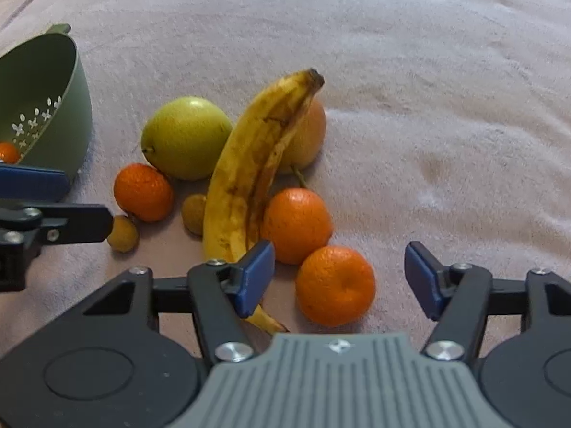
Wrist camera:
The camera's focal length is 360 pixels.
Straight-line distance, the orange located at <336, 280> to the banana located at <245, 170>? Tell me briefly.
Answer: It comes to 83 millimetres.
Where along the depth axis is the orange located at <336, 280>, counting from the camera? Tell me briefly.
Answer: It's about 186 millimetres away.
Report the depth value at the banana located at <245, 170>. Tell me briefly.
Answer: Maybe 208 millimetres.
